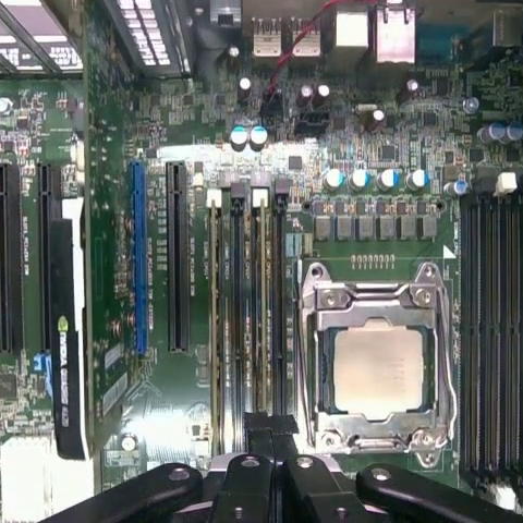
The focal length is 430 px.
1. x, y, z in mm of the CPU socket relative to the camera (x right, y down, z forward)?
64, 48, 206
